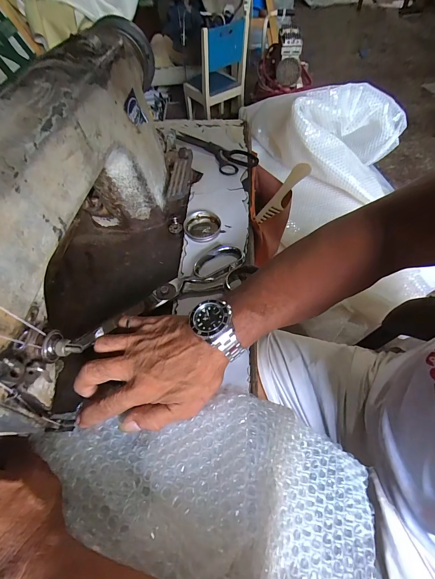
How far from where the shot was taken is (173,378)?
0.27 m

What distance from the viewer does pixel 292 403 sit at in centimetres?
50.1

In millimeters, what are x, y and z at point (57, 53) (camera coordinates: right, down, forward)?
(-146, -216, 263)

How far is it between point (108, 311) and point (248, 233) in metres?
0.23

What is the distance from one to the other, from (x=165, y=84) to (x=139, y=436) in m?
2.46

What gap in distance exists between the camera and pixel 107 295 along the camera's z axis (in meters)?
0.39

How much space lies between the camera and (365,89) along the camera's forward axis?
88.8 centimetres

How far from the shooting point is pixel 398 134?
94.0 centimetres

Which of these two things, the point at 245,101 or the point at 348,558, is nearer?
the point at 348,558

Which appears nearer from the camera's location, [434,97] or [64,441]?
[64,441]

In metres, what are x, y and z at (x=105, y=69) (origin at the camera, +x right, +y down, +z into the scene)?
(-0.111, -0.219, 0.287)

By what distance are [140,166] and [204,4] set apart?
6.605 ft

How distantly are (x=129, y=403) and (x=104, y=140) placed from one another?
25.3 cm

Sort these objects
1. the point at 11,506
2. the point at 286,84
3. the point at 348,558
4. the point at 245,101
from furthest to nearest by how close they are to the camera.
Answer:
1. the point at 245,101
2. the point at 286,84
3. the point at 348,558
4. the point at 11,506

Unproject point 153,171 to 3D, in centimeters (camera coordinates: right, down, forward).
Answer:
(-9.0, -16.5, 40.3)

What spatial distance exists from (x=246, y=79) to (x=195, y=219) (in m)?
1.81

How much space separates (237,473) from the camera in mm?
245

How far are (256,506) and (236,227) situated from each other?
33.7 cm

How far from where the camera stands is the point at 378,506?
36.1 cm

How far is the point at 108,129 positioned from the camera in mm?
288

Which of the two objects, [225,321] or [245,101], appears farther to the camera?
[245,101]

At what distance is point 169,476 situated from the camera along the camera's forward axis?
0.817 ft

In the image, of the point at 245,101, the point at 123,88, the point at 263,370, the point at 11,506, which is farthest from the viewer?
the point at 245,101
